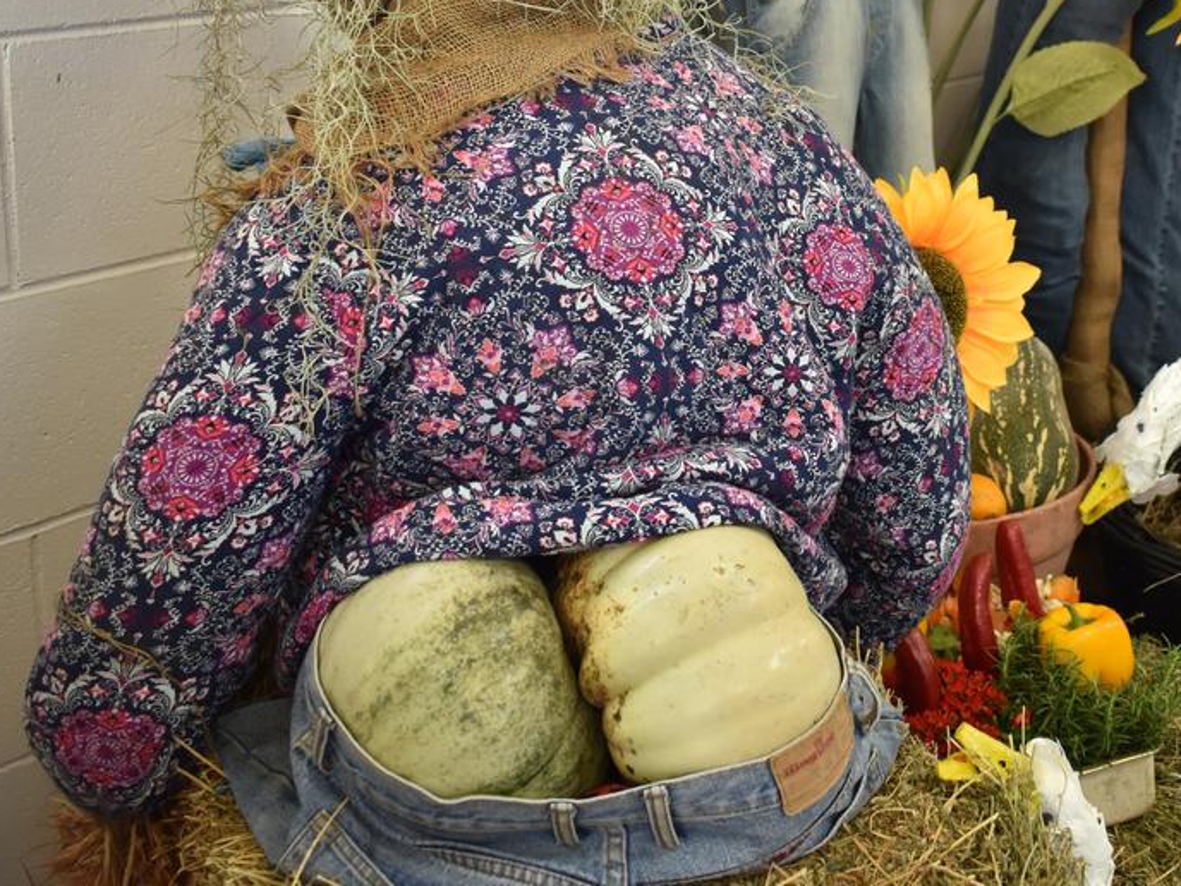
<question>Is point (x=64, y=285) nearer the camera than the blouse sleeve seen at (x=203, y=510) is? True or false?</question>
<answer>False.</answer>
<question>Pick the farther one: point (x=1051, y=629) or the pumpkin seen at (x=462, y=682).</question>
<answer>Point (x=1051, y=629).</answer>
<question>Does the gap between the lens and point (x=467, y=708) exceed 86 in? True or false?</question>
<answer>False.</answer>
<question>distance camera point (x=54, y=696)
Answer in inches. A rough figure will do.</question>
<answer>67 in.</answer>
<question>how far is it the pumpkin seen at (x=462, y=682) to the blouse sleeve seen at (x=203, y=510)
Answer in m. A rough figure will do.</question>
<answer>0.23 m.</answer>
